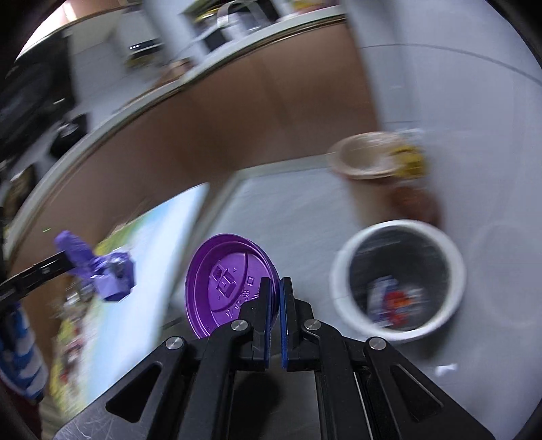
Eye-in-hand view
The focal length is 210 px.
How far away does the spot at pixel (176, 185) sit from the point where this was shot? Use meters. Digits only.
0.932
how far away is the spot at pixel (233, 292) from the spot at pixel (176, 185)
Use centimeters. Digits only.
94.9
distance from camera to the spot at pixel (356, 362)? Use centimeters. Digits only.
6.1
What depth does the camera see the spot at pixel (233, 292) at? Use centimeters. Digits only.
14.4
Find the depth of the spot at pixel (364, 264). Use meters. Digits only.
0.424
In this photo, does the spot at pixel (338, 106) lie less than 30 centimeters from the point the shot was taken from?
No.
